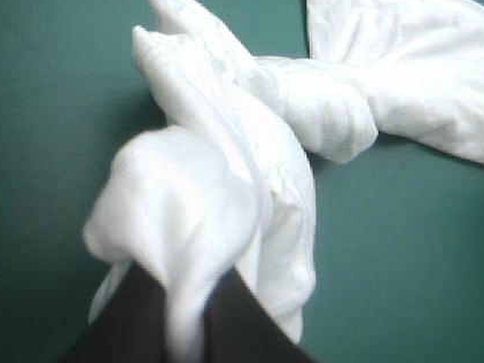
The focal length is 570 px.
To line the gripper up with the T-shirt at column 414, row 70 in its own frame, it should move 17 cm right and 3 cm down.
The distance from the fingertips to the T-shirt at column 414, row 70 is 35 cm.
